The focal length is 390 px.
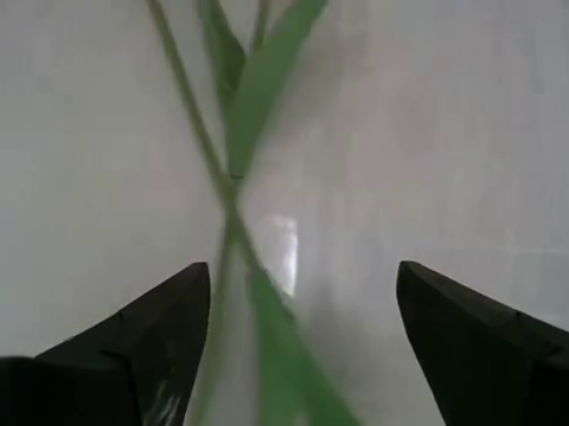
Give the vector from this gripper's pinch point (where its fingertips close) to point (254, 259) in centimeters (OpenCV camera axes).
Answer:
(-1.9, 0.0, 4.9)

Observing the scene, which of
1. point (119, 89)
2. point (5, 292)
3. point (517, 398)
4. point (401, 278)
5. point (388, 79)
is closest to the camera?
point (517, 398)

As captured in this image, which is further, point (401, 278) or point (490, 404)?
point (401, 278)

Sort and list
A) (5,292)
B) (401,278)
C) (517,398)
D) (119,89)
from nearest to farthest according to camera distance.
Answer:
1. (517,398)
2. (401,278)
3. (5,292)
4. (119,89)

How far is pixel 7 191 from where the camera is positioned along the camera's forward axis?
0.150m

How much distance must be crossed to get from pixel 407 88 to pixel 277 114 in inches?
2.62

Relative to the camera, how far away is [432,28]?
199 mm

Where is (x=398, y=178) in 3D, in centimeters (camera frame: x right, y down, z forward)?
(5.2, -1.6, 17.8)

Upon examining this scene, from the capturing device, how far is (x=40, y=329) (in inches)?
5.51

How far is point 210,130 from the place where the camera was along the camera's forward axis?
0.553 feet

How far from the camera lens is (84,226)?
0.151 m

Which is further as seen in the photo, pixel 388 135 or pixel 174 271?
pixel 388 135

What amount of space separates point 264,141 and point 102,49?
85mm

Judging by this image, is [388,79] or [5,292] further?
[388,79]

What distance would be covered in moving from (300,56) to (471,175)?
3.90 inches

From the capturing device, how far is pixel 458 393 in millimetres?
79

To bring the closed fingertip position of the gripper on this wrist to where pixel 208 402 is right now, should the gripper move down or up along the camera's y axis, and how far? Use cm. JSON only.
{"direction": "down", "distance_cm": 5.3}

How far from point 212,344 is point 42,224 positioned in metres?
0.084

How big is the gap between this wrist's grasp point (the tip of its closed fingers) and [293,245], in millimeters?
54

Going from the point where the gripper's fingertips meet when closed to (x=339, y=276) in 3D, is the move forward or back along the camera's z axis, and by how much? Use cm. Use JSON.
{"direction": "forward", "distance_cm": 5.4}

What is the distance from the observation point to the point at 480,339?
71mm

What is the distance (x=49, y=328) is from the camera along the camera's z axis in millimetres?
141

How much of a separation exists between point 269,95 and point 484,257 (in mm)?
121

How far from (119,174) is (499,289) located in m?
0.174

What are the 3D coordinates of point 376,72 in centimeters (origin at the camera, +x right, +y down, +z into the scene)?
(4.5, -6.8, 18.9)

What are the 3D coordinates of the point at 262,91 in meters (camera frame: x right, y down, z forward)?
(-0.010, -0.055, 0.172)

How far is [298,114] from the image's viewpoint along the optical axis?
0.580 ft
